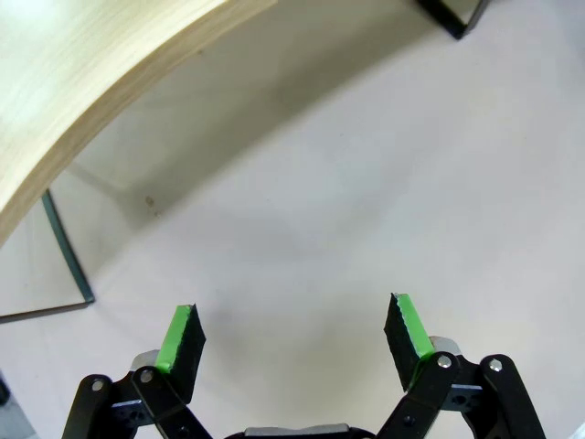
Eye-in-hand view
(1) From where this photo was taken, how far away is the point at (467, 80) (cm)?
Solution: Roughly 23cm.
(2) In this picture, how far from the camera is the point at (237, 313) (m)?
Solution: Maybe 0.24m.
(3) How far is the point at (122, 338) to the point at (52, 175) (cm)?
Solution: Best guess: 20cm.
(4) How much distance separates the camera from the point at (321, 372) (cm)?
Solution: Looks like 23cm.
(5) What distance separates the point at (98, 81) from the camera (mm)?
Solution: I'd say 92mm.
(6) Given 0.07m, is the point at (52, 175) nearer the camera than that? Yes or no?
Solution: no
